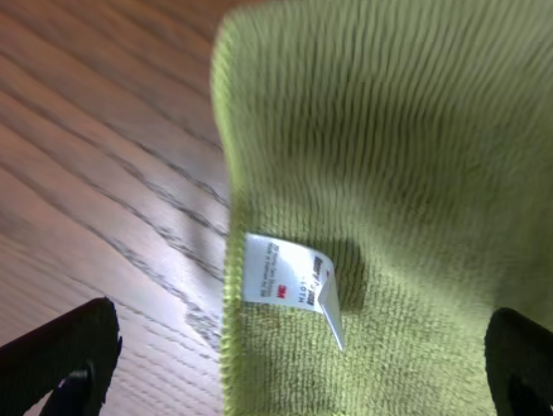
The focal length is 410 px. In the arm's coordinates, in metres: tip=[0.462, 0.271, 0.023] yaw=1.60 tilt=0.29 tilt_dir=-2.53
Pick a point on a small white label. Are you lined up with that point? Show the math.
Small white label: pixel (288, 271)
Where the gripper would land: (314, 291)
Offset right in the picture ≈ -0.008 m
Offset up in the picture ≈ 0.006 m
Picture right, in the arm's axes = (cos(yaw), sin(yaw)) = (cos(1.60), sin(1.60)) = (-0.029, 1.000)
Picture up, in the arm's axes = (-sin(yaw), cos(yaw)) = (-1.000, -0.029)
Move = offset right × picture right + offset up × picture up = -0.008 × (-0.029, 1.000) + 0.006 × (-1.000, -0.029) = (-0.006, -0.008) m
Target = tip + move = (0.462, 0.271) + (-0.006, -0.008) = (0.456, 0.263) m
Distance to move = √((-0.006)² + (-0.008)²) = 0.010 m
Lined up (within 0.02 m)? 0.010 < 0.02, so yes
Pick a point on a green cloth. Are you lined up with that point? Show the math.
Green cloth: pixel (462, 99)
Where the gripper would land: (314, 291)
Offset right in the picture ≈ 0.037 m
Offset up in the picture ≈ 0.055 m
Picture right, in the arm's axes = (cos(yaw), sin(yaw)) = (cos(1.60), sin(1.60)) = (-0.029, 1.000)
Picture up, in the arm's axes = (-sin(yaw), cos(yaw)) = (-1.000, -0.029)
Move = offset right × picture right + offset up × picture up = 0.037 × (-0.029, 1.000) + 0.055 × (-1.000, -0.029) = (-0.056, 0.035) m
Target = tip + move = (0.462, 0.271) + (-0.056, 0.035) = (0.406, 0.306) m
Distance to move = √((-0.056)² + 0.035²) = 0.066 m
Lined up (within 0.02 m)? 0.066 ≥ 0.02, so no
